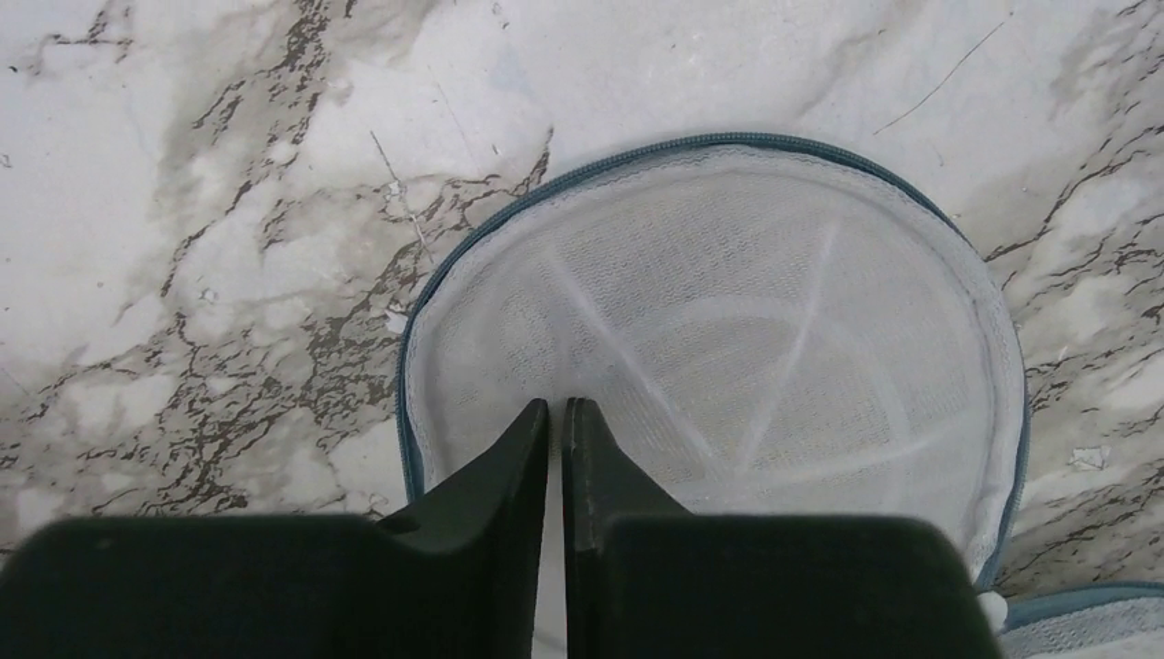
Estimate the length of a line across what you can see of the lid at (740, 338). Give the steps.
Real size ~ 15.7 cm
Opposite edges: (425, 288), (1023, 384)
Size in pixels = sqrt((1023 - 425)**2 + (384 - 288)**2) = 606 px
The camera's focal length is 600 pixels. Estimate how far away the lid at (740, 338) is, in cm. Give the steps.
Distance from the camera = focal length * real size / size in pixels = 600 * 15.7 / 606 = 15.5 cm
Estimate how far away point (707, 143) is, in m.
0.136
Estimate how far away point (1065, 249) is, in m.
0.148
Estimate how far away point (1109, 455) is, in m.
0.166
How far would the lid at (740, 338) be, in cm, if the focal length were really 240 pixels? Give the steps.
Distance from the camera = focal length * real size / size in pixels = 240 * 15.7 / 606 = 6.2 cm
